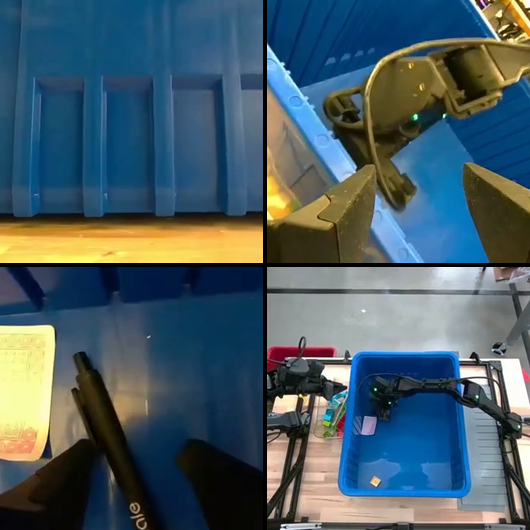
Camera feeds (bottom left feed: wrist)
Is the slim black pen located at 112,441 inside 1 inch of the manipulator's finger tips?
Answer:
Yes
